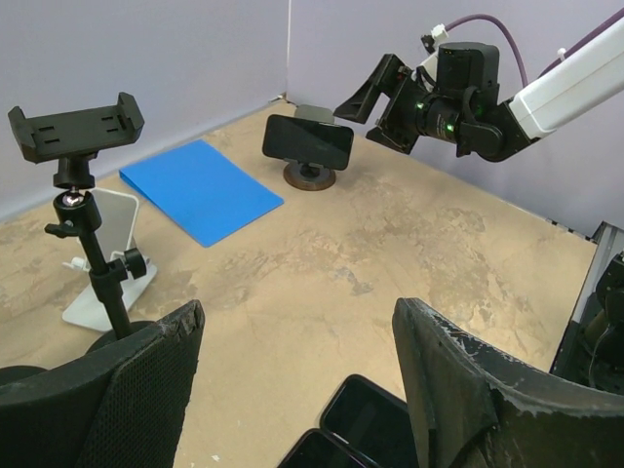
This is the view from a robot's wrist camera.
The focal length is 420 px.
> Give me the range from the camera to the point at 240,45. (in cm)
Approximately 84.6 centimeters.
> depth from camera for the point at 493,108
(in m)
Estimated at 0.468 meters.
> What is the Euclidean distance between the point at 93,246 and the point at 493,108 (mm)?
Just about 430 millimeters.
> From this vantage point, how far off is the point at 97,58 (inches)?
It's 25.0 inches away.
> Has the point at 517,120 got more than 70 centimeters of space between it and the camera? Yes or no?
No.
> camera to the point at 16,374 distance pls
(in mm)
About 426 millimeters.
